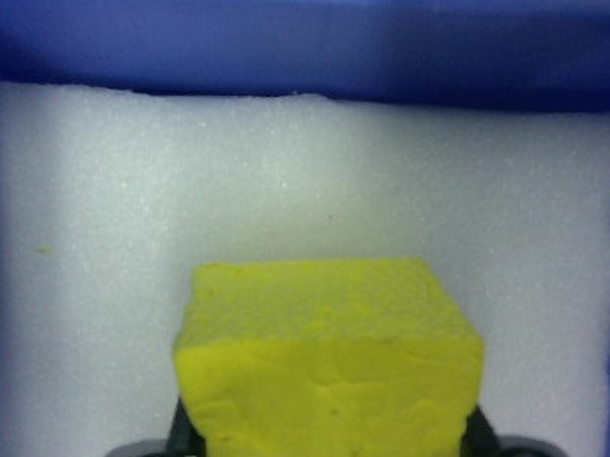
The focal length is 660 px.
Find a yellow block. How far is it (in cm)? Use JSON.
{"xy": [329, 382], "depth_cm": 12.5}
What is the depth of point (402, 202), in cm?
17.8
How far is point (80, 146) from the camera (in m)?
0.18
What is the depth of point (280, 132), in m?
0.18
